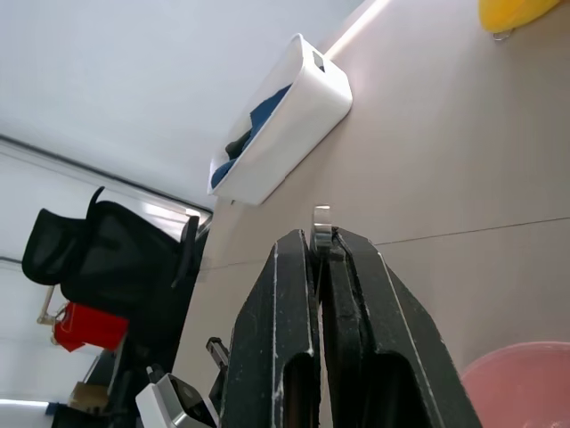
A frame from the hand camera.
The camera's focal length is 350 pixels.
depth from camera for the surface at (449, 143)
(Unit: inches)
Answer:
Somewhere near 11.6 inches.
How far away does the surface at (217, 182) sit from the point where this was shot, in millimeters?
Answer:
Looks like 530 millimeters.
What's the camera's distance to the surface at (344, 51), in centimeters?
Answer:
Looks like 51.4 centimeters.
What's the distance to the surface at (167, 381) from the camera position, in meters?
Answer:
Depth: 0.223 meters.
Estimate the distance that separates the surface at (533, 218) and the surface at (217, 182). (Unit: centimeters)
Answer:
Estimated: 40.5 centimeters.
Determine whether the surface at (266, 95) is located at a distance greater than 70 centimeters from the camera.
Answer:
No
